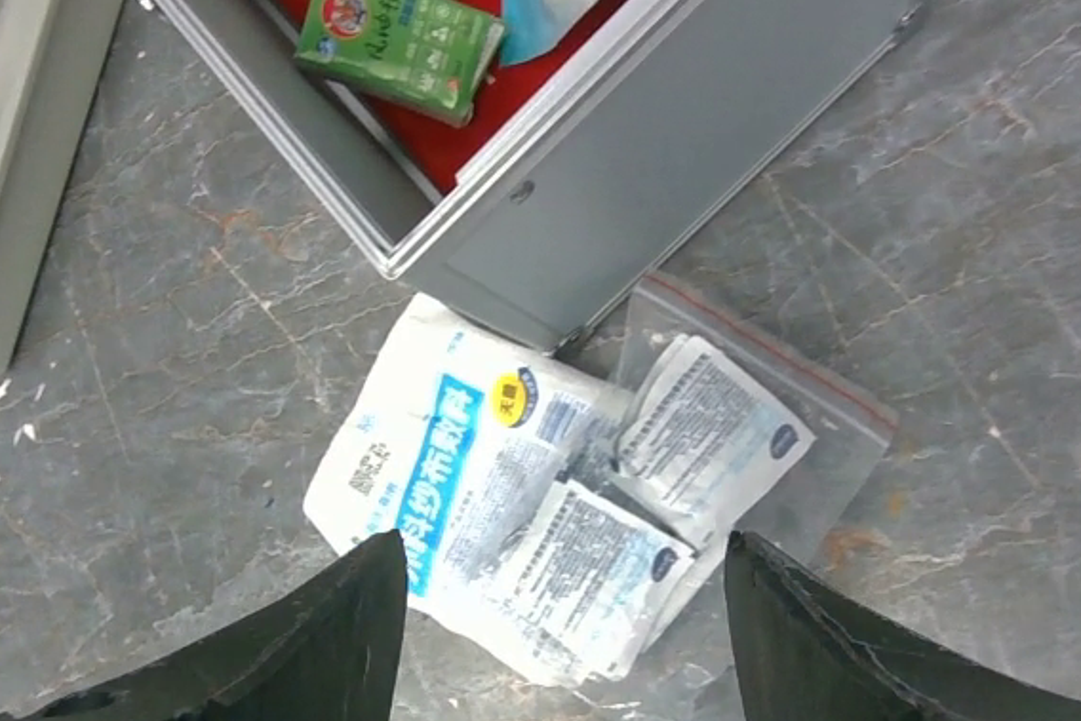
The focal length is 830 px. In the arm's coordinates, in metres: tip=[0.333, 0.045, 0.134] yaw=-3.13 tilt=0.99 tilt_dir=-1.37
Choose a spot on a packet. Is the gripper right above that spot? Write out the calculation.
Packet: pixel (400, 44)
Going straight down, the gripper lands at: (658, 535)
Error right in the picture ≈ -0.079 m
Error up in the picture ≈ 0.155 m
Picture right, in the arm's axes = (cos(yaw), sin(yaw)) = (cos(-3.13), sin(-3.13)) = (-1.000, -0.012)
Picture up, in the arm's axes = (-sin(yaw), cos(yaw)) = (0.012, -1.000)
Move = error right * picture right + error up * picture up = -0.079 * (-1.000, -0.012) + 0.155 * (0.012, -1.000) = (0.081, -0.154) m
New position = tip + move = (0.333, 0.045) + (0.081, -0.154) = (0.414, -0.109) m
Distance to move = sqrt(0.081^2 + (-0.154)^2) = 0.174 m
Lined up (within 0.02 m)? 0.174 >= 0.02, so no
